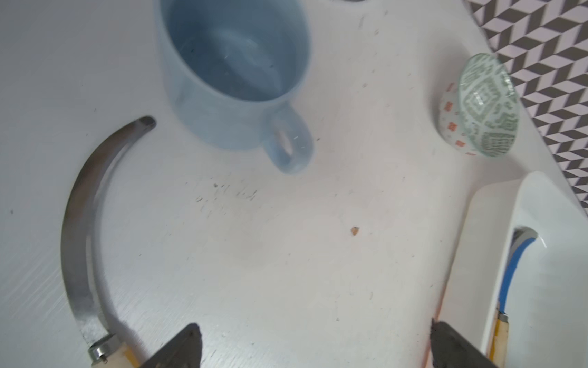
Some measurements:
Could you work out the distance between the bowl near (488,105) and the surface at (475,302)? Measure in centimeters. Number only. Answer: 24.0
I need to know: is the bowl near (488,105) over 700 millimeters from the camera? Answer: no
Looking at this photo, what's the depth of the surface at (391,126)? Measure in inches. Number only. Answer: 11.8
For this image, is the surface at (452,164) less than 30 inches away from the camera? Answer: yes
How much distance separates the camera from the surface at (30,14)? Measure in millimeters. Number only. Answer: 190
